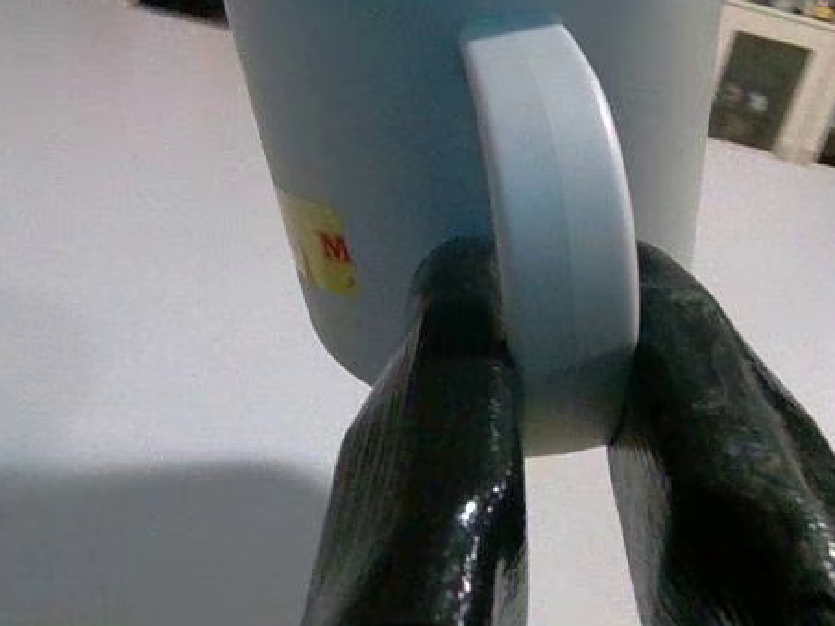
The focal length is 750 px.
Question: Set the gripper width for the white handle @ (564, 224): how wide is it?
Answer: Best guess: 1.2 cm.

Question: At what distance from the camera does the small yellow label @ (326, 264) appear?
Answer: Looks like 12.4 cm.

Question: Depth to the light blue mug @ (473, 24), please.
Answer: Around 8.7 cm.

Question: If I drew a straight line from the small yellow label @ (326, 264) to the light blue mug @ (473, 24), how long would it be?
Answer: Close to 5.4 cm.

